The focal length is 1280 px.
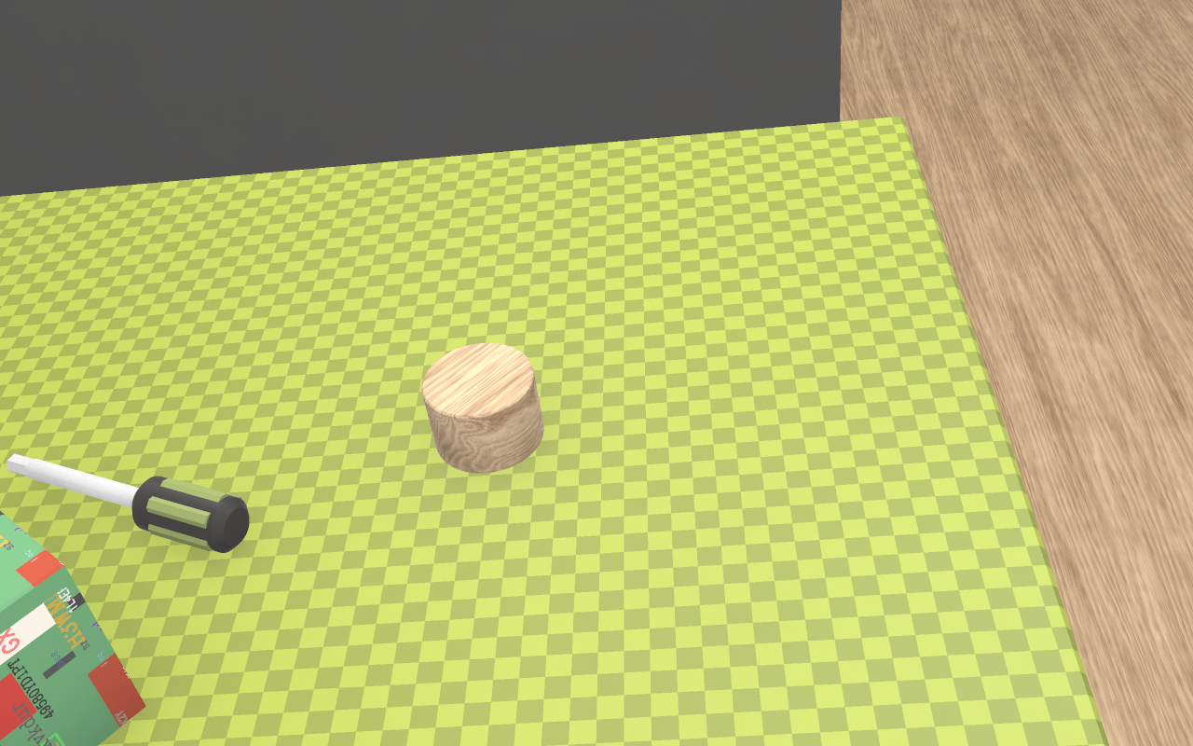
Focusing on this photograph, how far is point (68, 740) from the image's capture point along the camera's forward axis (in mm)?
385

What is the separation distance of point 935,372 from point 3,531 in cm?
32.3

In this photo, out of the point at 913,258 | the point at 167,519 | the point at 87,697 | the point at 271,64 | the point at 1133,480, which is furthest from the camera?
the point at 1133,480

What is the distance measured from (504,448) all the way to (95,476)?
0.495ft

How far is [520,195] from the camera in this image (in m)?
0.61

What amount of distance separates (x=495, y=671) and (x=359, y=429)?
0.13m

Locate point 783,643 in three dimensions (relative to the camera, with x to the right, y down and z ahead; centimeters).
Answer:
(5.8, 8.4, 39.6)

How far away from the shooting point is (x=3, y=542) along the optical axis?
36.9cm

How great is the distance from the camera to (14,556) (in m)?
0.36

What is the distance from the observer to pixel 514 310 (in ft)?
1.77

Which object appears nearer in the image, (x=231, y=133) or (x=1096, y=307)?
(x=231, y=133)

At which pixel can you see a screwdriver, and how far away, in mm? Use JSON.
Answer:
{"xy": [156, 504], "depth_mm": 446}

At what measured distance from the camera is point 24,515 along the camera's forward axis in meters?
0.48

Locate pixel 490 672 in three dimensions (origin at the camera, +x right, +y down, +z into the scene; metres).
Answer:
(-0.033, 0.094, 0.400)

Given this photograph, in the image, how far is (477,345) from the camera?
47.8cm

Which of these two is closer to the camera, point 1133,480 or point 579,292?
point 579,292

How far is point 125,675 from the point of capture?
39.3 cm
